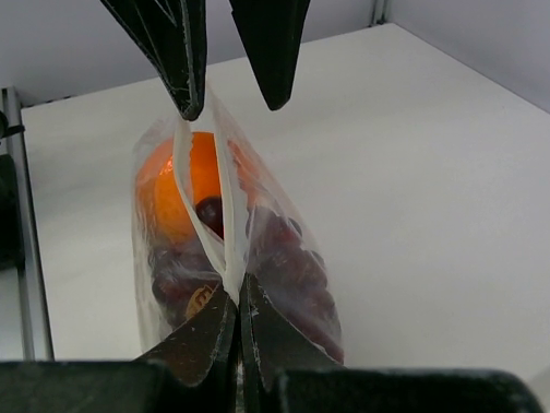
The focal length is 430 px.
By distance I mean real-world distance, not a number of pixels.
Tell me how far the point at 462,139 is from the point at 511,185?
9.8cm

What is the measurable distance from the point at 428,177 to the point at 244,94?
0.308 meters

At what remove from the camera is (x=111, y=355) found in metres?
0.360

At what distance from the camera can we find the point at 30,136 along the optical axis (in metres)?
0.600

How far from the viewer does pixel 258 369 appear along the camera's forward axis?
0.231 ft

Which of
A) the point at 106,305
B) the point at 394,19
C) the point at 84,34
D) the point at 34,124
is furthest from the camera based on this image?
the point at 394,19

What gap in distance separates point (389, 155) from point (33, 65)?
588mm

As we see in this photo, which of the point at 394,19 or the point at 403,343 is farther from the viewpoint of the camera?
the point at 394,19

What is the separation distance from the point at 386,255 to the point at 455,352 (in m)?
0.115

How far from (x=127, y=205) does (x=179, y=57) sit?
350mm

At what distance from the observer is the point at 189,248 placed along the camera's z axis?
0.178m

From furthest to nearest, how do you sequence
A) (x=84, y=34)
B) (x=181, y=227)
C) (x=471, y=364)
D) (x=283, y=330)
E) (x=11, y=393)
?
(x=84, y=34) → (x=471, y=364) → (x=181, y=227) → (x=283, y=330) → (x=11, y=393)

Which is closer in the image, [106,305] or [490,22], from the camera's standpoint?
[106,305]

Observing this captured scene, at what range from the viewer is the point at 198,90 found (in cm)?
18.2

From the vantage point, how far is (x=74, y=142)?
1.932 feet

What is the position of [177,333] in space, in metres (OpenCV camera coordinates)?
(-0.021, 0.028, 0.091)

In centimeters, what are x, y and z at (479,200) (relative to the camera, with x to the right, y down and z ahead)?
(23.7, -0.6, 50.8)

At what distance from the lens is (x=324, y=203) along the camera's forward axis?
500 millimetres

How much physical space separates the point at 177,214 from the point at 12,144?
1.695 ft

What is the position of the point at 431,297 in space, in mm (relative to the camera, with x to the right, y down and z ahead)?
(148, 87, 409)

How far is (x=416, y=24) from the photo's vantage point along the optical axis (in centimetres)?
85.4

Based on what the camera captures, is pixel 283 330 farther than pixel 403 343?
No

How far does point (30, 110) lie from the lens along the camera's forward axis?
2.127 ft
